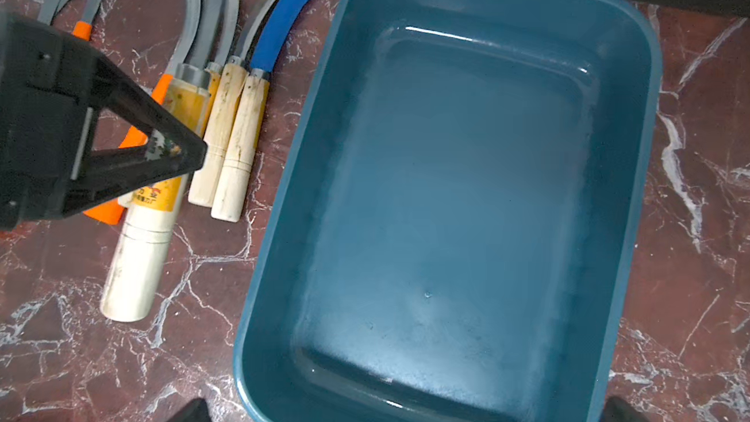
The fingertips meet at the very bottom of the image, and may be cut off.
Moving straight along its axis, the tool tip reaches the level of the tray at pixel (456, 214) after 9.4 inches.
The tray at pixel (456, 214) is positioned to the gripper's right.
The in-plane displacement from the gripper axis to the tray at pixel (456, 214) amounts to 1.8 inches right and 3.1 inches down.
